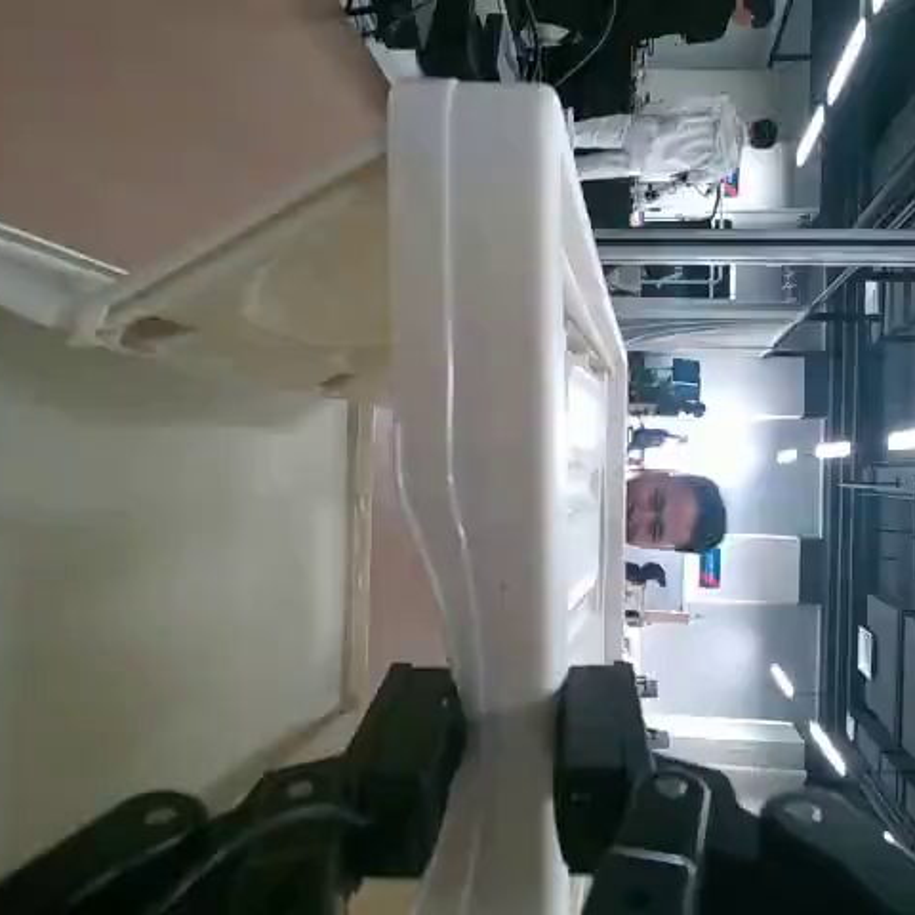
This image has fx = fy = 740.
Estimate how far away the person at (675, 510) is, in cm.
160.7
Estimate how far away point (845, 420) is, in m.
6.507
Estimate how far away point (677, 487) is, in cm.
159.7
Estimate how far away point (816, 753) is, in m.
6.448
